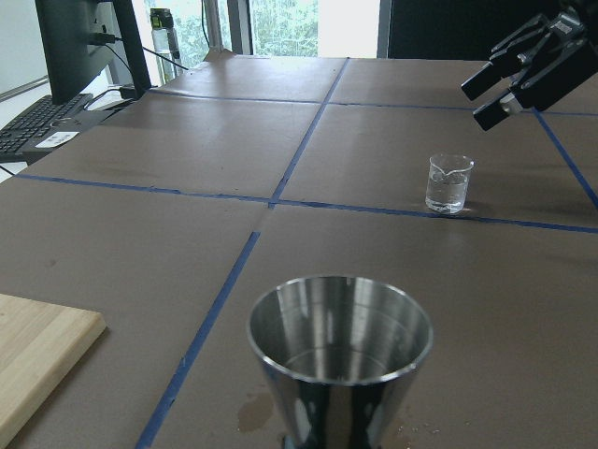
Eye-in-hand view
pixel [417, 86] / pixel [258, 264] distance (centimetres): 69
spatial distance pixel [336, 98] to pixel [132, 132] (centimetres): 41
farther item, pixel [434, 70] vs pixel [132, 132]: pixel [434, 70]
